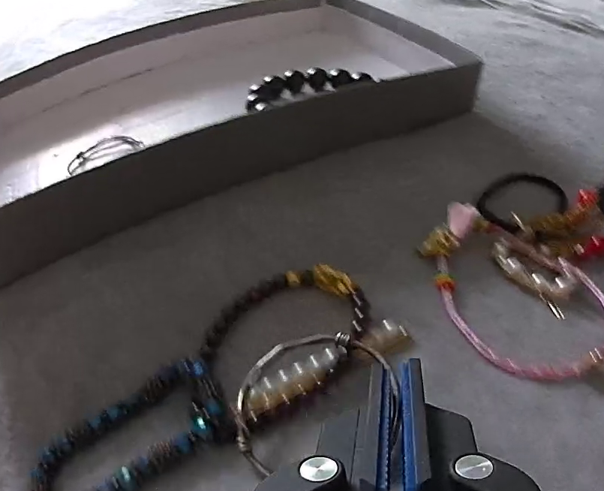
depth of the point at column 338, row 187 -> 213 millimetres.
How far is it from the point at column 364, row 149 over to the point at column 495, row 161? -> 71 millimetres.
Work out how far the point at column 459, row 144 is from the camera's viewpoint. -> 238 millimetres.
Camera-to-point at column 495, row 161 range? -> 228 millimetres.
Which one's nearer, the point at column 247, row 170 or the point at column 509, row 310? -> The point at column 509, row 310.
How far away from the viewer does the point at column 364, row 149 sit? -> 235 millimetres.
